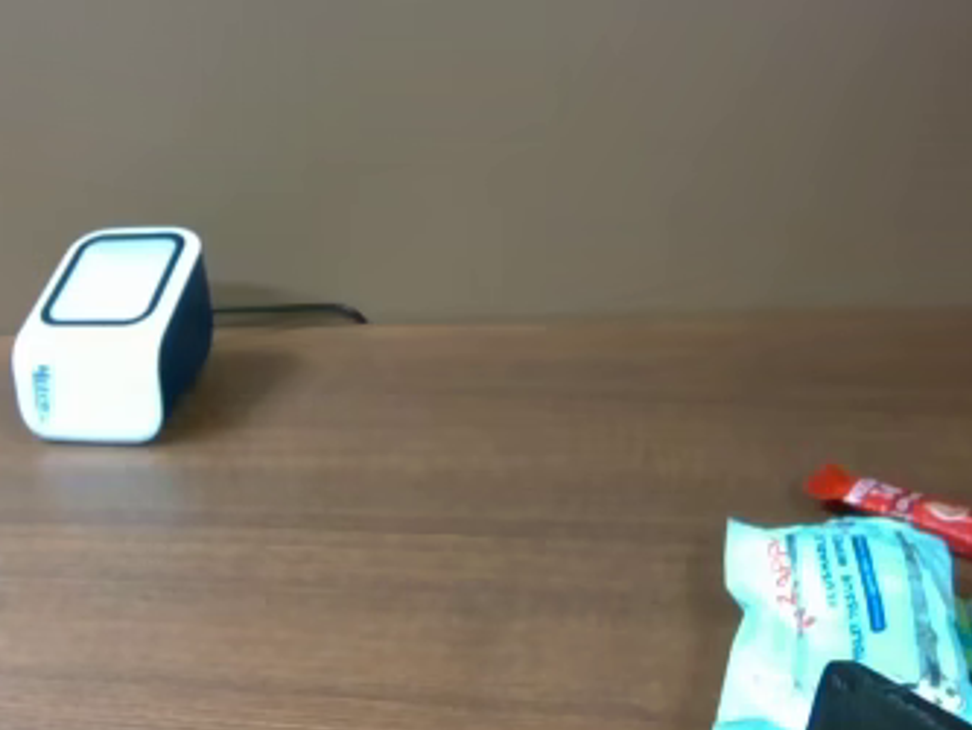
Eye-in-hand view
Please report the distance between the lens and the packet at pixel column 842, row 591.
Approximately 33.2 centimetres

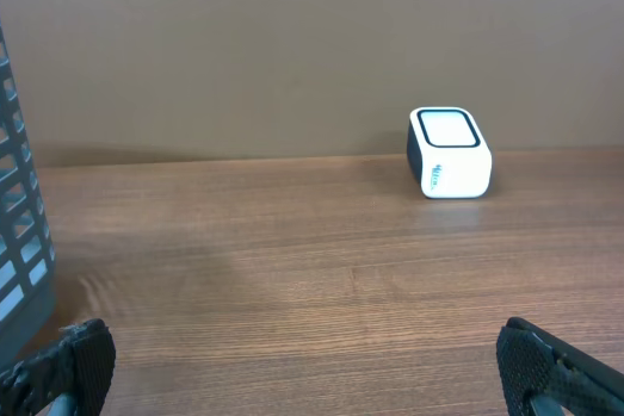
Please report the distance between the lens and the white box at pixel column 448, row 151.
Approximately 48.5 centimetres

